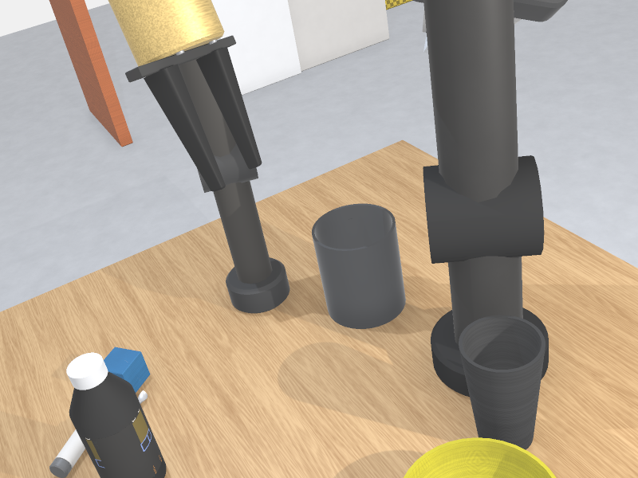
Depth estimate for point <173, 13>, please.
The depth is 16.7 inches.
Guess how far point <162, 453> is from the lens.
It's 27.7 inches away.
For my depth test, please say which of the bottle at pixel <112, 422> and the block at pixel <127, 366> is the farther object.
The more distant is the block.
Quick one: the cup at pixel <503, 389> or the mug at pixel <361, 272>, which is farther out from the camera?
I think the mug.
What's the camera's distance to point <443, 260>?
24.8 inches or so.
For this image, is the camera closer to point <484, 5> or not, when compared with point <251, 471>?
Yes
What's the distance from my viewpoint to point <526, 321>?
Looks like 24.1 inches.
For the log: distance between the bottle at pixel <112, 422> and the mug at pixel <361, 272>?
It's about 11.2 inches.
